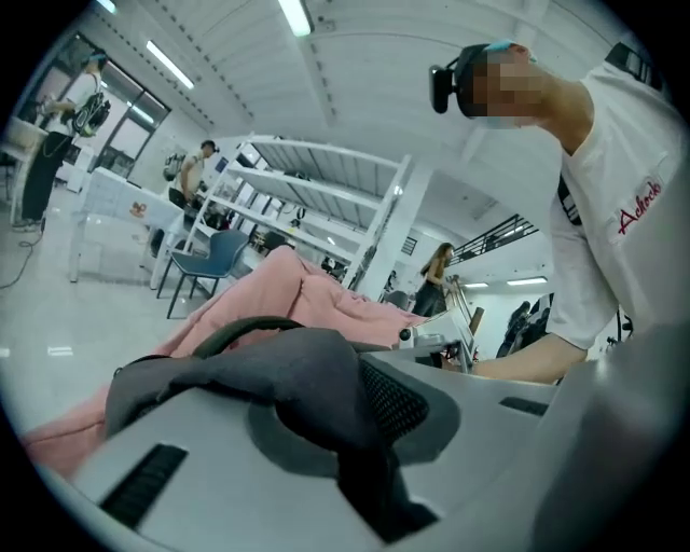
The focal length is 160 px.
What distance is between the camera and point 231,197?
14.436 ft

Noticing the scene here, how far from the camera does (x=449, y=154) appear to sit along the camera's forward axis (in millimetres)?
1625

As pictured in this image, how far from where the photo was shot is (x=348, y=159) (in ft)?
4.451

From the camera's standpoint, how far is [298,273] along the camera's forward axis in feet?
1.630

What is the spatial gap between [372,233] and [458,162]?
1745 mm

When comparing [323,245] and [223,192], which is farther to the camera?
[223,192]

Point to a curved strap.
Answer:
[252, 328]

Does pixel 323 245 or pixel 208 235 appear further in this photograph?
pixel 208 235

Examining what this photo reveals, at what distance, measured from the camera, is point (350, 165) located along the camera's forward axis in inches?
56.85

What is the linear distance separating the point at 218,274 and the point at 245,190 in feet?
19.231

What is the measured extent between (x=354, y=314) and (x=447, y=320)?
1.091 ft

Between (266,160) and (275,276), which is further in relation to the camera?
(266,160)

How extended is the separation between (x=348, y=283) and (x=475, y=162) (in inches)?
89.54

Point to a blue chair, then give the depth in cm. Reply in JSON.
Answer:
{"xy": [209, 258], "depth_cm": 125.1}

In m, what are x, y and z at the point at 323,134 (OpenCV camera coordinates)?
(-0.381, -2.164, 2.048)

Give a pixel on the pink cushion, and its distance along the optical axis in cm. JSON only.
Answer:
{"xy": [313, 297], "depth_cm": 47.6}

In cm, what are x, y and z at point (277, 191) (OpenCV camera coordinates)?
(-86.3, -100.7, 176.7)

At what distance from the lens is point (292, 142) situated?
137.7 cm

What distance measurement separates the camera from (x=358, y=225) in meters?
1.799

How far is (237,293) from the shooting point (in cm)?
33.1
